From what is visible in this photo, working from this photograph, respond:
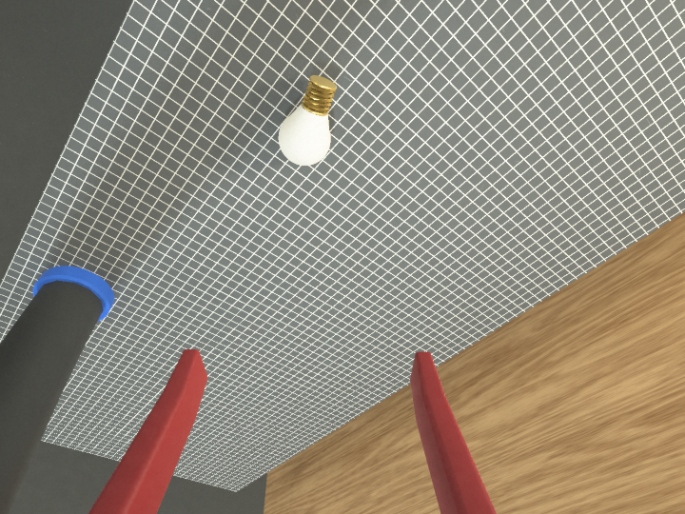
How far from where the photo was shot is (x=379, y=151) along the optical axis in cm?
43.6

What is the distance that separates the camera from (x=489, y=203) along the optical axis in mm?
483

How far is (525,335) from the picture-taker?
68.9 centimetres

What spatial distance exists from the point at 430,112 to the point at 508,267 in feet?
0.819

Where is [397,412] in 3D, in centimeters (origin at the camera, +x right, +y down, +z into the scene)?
(10.9, 31.1, 82.8)

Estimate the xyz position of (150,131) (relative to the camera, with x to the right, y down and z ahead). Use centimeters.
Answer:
(-19.1, -12.5, 41.2)

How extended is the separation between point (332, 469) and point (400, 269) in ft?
1.872

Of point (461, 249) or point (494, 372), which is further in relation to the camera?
point (494, 372)

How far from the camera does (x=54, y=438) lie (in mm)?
788

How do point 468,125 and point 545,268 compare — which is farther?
point 545,268

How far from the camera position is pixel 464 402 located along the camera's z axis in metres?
0.717

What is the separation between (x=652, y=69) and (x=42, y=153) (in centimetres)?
165.5

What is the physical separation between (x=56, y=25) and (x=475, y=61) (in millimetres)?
1289

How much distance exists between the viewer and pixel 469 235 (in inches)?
20.20

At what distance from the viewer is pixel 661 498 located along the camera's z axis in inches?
18.04

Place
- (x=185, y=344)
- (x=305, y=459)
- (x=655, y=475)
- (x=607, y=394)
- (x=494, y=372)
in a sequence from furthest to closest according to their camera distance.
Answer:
(x=305, y=459) > (x=494, y=372) > (x=185, y=344) > (x=607, y=394) > (x=655, y=475)

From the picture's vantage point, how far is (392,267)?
54.3 cm
